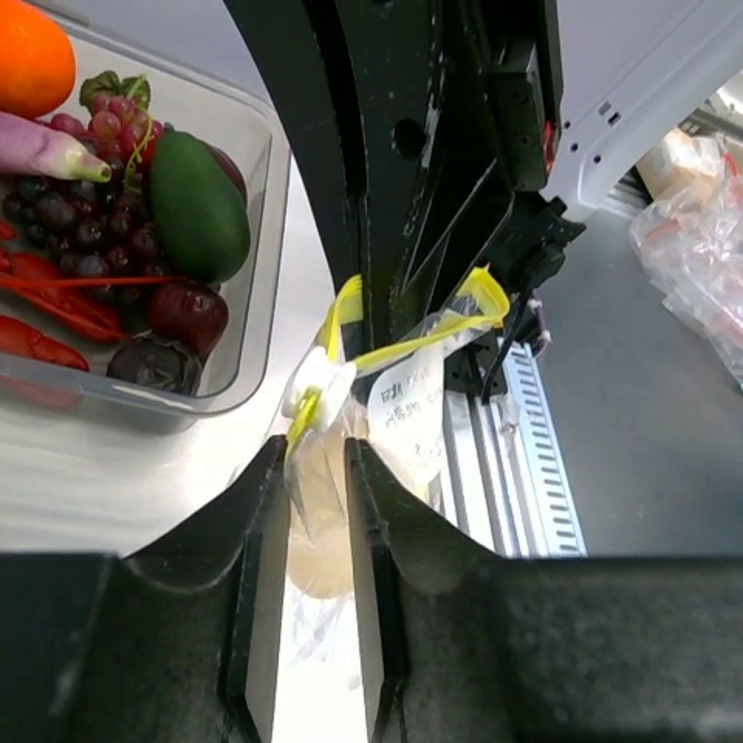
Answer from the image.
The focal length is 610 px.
**Because of the green avocado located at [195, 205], which side of the frame is the risky lane, right or left?**
Left

**For someone looking through this camera's viewfinder, is the green avocado on their left or right?**
Left

